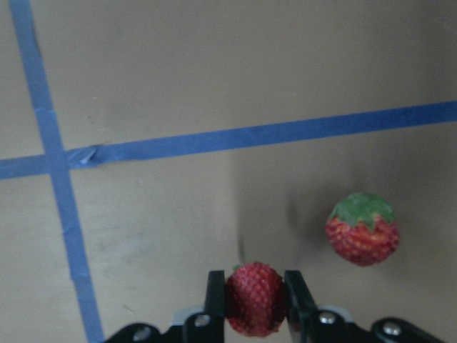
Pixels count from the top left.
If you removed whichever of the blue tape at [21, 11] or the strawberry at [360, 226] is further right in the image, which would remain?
the blue tape
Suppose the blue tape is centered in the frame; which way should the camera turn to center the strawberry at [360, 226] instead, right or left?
right
